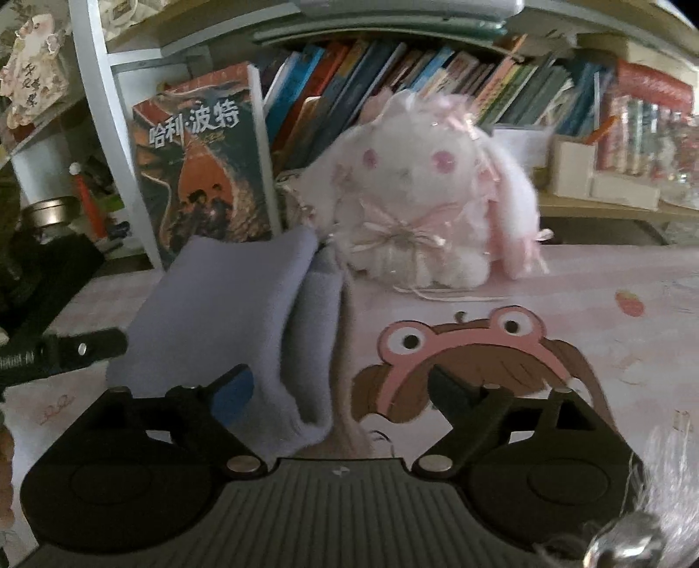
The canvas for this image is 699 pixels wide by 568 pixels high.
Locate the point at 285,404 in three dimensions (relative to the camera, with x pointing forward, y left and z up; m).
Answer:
(0.148, 0.025, -0.054)

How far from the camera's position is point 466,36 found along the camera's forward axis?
243 millimetres

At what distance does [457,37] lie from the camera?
0.784 ft

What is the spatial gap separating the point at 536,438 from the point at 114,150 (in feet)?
1.539

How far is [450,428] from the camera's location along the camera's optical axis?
18.9 centimetres

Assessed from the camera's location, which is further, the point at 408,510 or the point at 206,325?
the point at 206,325

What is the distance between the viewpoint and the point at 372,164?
0.843 ft

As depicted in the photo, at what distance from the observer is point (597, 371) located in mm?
188

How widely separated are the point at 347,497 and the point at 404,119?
0.832 feet

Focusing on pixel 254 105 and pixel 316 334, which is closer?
pixel 316 334

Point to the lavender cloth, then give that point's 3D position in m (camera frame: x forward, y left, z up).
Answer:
(227, 315), at (0.220, 0.077, -0.017)

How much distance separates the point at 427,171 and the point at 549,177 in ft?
0.767

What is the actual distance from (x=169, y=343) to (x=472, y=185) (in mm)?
257

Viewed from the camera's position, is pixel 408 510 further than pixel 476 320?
No

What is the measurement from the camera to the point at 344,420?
15.9cm

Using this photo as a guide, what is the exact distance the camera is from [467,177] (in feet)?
0.760

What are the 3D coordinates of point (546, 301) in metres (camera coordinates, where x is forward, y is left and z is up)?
(0.257, -0.192, -0.009)

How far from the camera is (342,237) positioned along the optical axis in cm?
30.9
